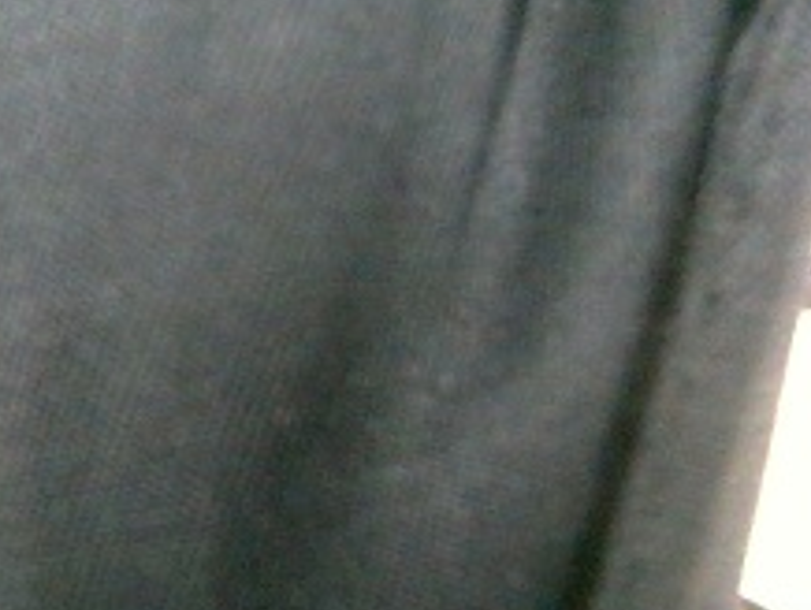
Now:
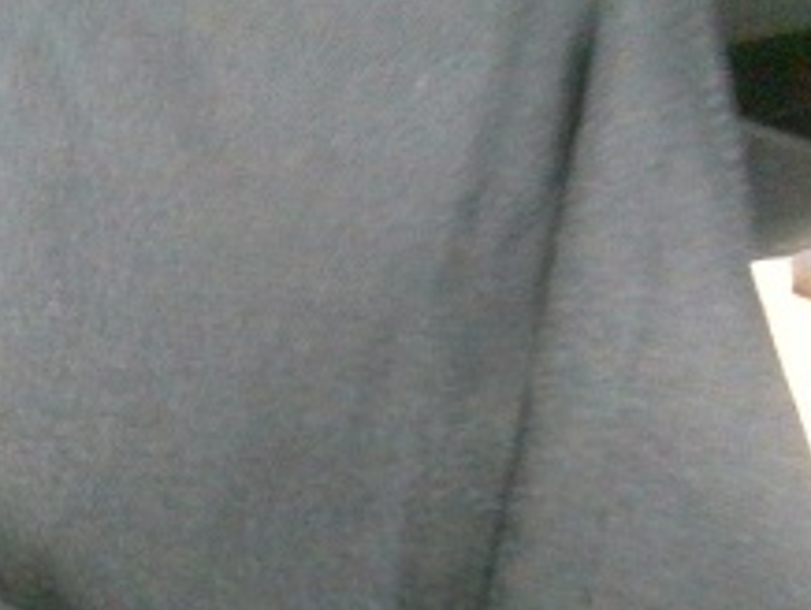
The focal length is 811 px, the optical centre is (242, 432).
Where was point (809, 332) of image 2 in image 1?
out of view
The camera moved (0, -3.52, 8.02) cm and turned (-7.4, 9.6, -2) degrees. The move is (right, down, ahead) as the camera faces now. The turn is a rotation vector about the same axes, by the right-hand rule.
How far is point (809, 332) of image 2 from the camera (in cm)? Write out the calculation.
In image 1: out of view, so can't triangulate
Estimated depth: about 19.6 cm
